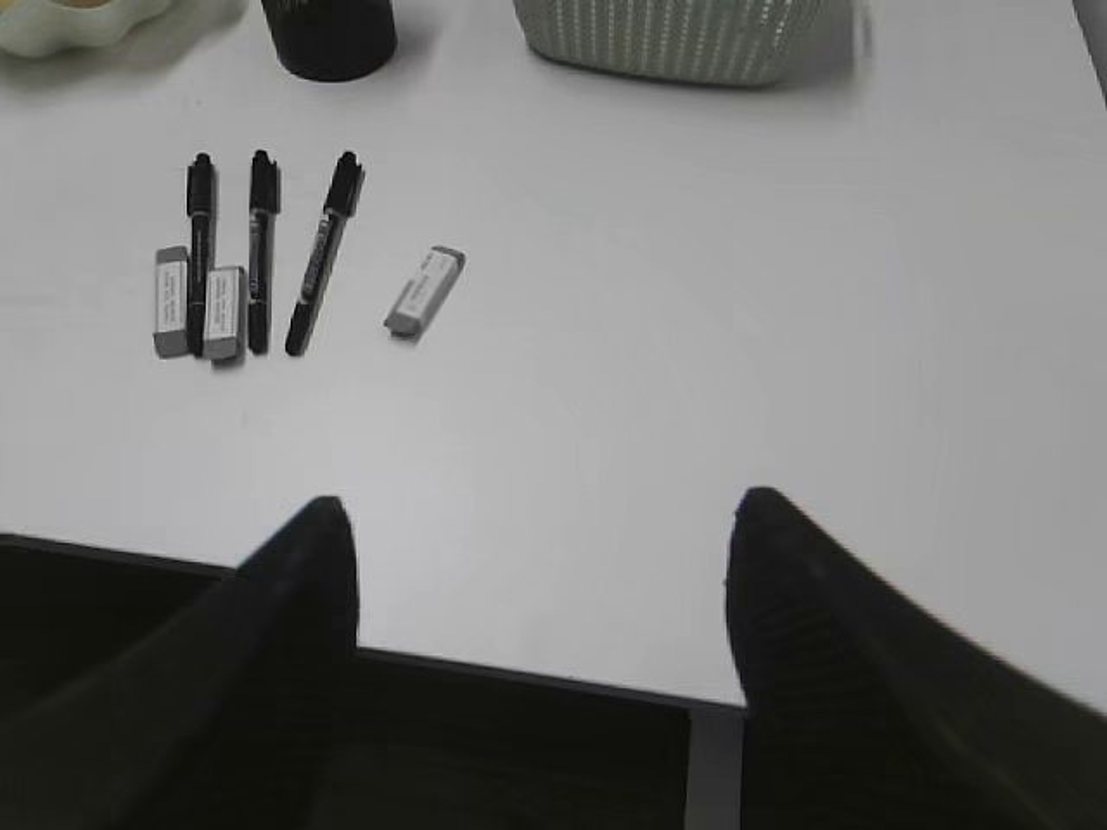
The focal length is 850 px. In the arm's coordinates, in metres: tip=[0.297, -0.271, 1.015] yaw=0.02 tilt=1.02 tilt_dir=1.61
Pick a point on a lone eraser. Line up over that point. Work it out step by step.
Lone eraser: pixel (424, 291)
Going straight down, the gripper lands at: (564, 799)
Offset right in the image ≈ -0.063 m
Offset up in the image ≈ 0.226 m
Image right, in the arm's axes = (cos(yaw), sin(yaw)) = (cos(0.02), sin(0.02)) = (1.000, 0.020)
Image up, in the arm's axes = (-sin(yaw), cos(yaw)) = (-0.020, 1.000)
Move = offset right * image right + offset up * image up = -0.063 * (1.000, 0.020) + 0.226 * (-0.020, 1.000) = (-0.068, 0.225) m
Target = tip + move = (0.297, -0.271) + (-0.068, 0.225) = (0.229, -0.046) m
Distance to move = sqrt((-0.068)^2 + 0.225^2) = 0.235 m
Lined up before the move (within 0.02 m)? 0.235 >= 0.02, so no
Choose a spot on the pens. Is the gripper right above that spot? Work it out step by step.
Pens: pixel (260, 242)
Going straight down, the gripper lands at: (564, 799)
Offset right in the image ≈ -0.151 m
Offset up in the image ≈ 0.263 m
Image right, in the arm's axes = (cos(yaw), sin(yaw)) = (cos(0.02), sin(0.02)) = (1.000, 0.020)
Image up, in the arm's axes = (-sin(yaw), cos(yaw)) = (-0.020, 1.000)
Move = offset right * image right + offset up * image up = -0.151 * (1.000, 0.020) + 0.263 * (-0.020, 1.000) = (-0.156, 0.260) m
Target = tip + move = (0.297, -0.271) + (-0.156, 0.260) = (0.141, -0.011) m
Distance to move = sqrt((-0.156)^2 + 0.260^2) = 0.303 m
Lined up (within 0.02 m)? 0.303 >= 0.02, so no
